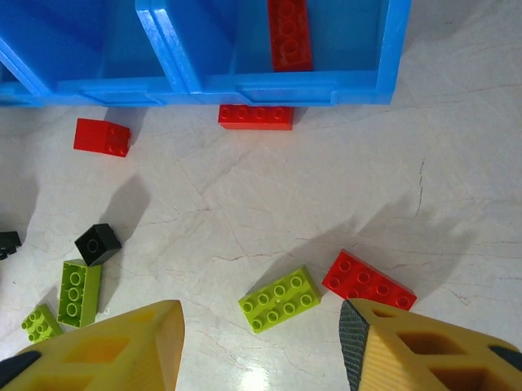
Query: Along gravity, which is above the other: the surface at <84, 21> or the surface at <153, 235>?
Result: It's the surface at <84, 21>.
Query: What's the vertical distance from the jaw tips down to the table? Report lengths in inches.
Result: I'd estimate 7.5 inches.
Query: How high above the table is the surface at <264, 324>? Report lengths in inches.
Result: Its height is 0.8 inches.
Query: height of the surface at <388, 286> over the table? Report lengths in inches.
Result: It's 0.8 inches up.
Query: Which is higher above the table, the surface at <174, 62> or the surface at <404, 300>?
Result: It's the surface at <174, 62>.
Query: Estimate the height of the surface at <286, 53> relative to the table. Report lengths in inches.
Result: It's 1.0 inches up.
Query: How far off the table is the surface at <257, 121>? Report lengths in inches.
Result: Its height is 0.9 inches.
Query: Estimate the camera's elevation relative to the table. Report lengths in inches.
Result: It's 11.0 inches up.
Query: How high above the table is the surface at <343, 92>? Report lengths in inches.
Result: Its height is 2.0 inches.
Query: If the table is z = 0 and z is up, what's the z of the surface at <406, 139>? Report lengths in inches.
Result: It's 0.0 inches up.
